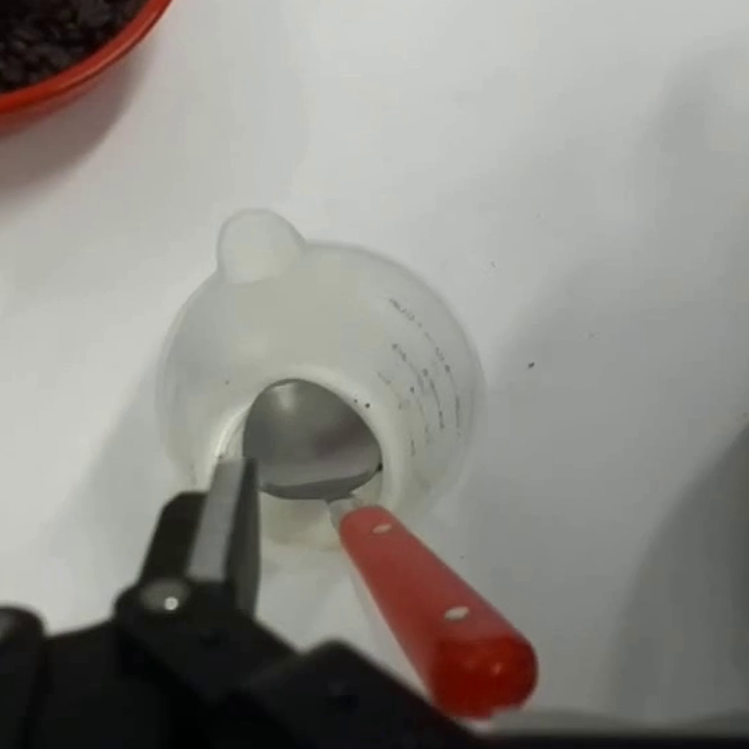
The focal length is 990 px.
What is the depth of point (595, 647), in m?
0.32
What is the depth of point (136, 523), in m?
0.32
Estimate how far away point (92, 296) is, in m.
0.34
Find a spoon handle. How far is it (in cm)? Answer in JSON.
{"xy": [420, 600], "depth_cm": 17.7}
